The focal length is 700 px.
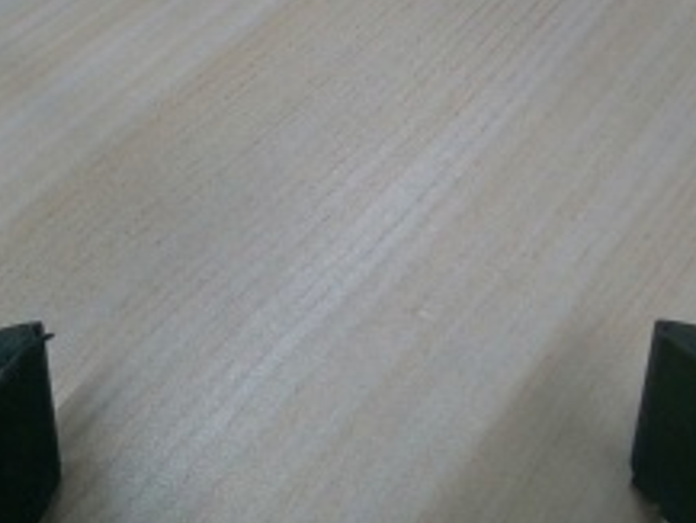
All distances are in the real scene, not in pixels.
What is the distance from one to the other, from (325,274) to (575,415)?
0.046 m

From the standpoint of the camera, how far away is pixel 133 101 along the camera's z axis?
13.5 cm

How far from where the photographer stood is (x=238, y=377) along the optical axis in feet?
0.355

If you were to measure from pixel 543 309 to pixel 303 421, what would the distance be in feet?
0.146

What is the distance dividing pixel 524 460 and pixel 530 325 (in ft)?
0.075

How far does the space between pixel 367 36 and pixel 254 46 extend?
23 mm

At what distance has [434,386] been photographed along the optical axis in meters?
0.110

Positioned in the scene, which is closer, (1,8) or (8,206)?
(8,206)

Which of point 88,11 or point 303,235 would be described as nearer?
point 303,235

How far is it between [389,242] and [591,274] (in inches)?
1.37

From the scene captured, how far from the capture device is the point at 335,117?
0.447 ft

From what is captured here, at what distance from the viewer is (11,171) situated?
0.407 feet

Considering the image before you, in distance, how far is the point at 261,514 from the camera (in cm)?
9.7

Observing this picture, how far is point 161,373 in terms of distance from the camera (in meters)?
0.107

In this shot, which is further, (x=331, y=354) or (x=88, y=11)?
(x=88, y=11)

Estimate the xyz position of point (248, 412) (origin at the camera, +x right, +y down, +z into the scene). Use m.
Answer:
(-0.015, 0.023, 0.105)

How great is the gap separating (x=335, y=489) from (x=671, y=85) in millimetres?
106

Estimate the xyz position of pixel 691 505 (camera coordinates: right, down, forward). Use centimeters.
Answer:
(4.0, 2.8, 8.2)

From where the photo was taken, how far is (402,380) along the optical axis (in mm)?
110

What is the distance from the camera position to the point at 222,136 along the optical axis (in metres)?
0.132

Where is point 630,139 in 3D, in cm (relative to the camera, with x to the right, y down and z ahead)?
(5.3, -2.3, 13.9)
